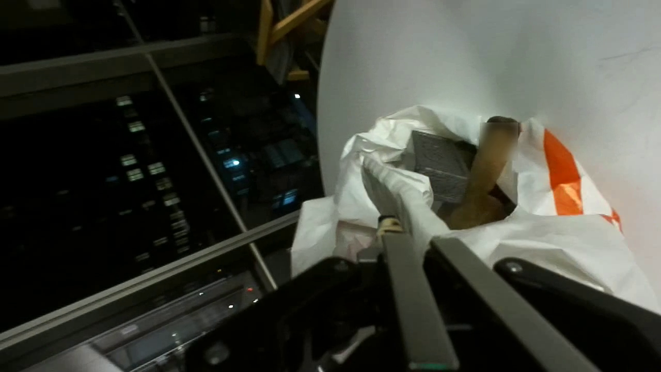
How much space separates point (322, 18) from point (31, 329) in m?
1.914

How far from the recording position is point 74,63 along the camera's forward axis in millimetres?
2711

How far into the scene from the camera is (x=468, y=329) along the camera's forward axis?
96 millimetres

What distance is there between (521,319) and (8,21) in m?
3.804

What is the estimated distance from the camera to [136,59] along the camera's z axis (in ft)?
9.635

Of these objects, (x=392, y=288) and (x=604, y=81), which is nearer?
(x=392, y=288)

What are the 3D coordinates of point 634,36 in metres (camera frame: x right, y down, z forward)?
(0.222, -0.111, 0.278)

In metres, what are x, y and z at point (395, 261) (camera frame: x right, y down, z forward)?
(0.019, 0.022, 0.115)

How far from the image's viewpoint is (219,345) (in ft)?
0.270

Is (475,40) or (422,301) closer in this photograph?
(422,301)

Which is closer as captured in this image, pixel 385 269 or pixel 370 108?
pixel 385 269

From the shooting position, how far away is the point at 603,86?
306mm

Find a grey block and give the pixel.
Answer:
(439, 165)

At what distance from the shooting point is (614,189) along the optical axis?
326 mm

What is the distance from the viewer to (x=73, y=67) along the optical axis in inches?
107.38

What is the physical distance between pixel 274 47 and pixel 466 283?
204.2cm

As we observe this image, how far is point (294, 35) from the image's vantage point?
1.961 m

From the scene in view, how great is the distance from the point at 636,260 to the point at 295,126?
271.2 cm
